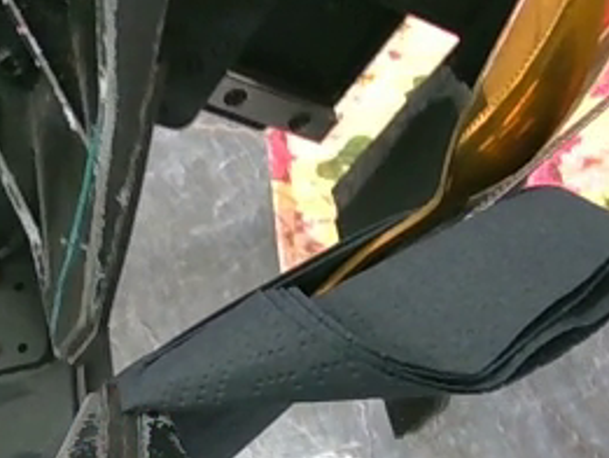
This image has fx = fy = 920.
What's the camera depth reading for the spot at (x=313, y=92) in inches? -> 9.7
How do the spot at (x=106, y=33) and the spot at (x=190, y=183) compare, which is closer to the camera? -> spot at (x=106, y=33)
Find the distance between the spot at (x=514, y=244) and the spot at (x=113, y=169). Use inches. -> 2.6
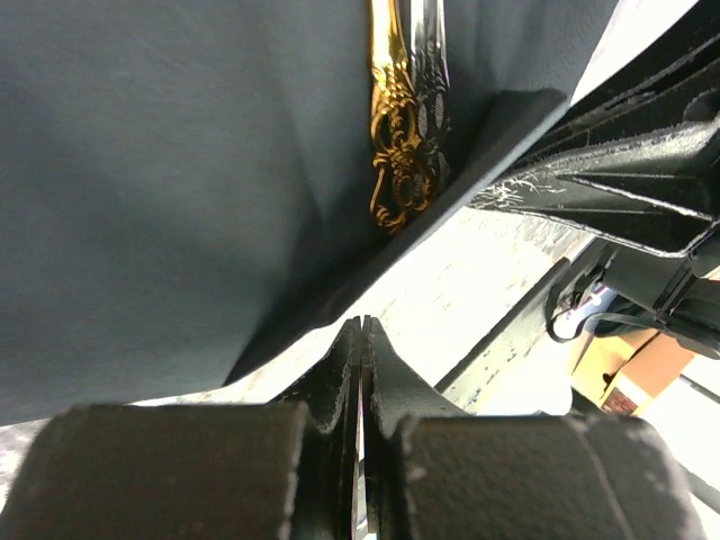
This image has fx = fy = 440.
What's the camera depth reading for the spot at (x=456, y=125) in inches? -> 6.0
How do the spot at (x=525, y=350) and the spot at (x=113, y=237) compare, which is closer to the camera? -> spot at (x=113, y=237)
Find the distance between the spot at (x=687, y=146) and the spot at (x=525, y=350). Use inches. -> 12.1
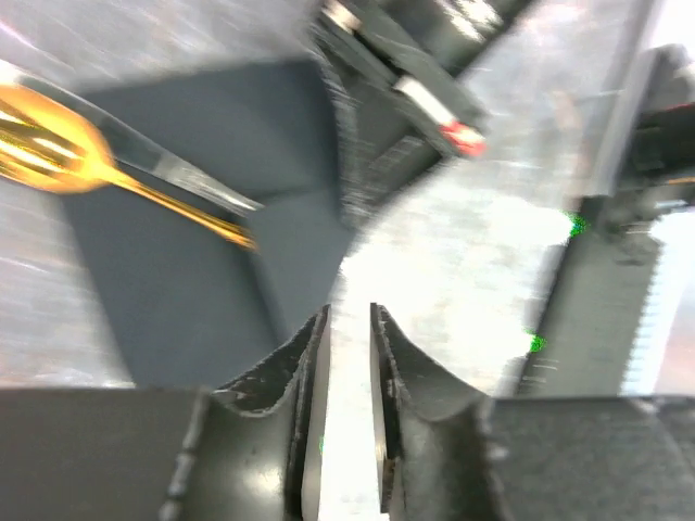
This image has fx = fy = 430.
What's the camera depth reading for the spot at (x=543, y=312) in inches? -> 14.1
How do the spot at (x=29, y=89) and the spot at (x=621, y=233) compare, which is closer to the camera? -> spot at (x=29, y=89)
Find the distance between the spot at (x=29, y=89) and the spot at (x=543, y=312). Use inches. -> 14.6
